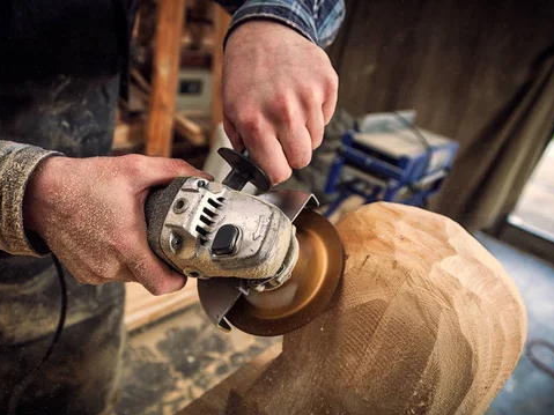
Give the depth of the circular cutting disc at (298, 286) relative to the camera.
0.466 meters.
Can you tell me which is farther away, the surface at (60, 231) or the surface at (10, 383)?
The surface at (10, 383).
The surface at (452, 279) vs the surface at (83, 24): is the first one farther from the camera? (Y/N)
N.
